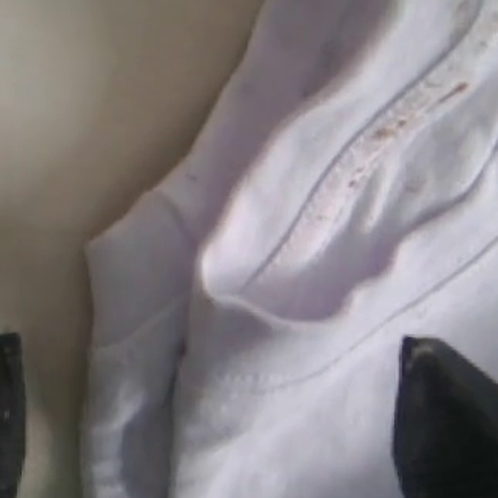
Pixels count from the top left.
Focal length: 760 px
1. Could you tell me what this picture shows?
A close-up of a whitish, pale lavender garment with brownish stains lying on a plain beige surface, with dark gripper fingertips at the lower edges.
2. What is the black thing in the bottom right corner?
A gripper finger
3. how far forward must the claw go to be level with the point at x=396, y=115
Tell me briefly.
Roughly 2.9 centimetres.
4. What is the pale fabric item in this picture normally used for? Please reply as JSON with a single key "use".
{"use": "wearing as clothing"}
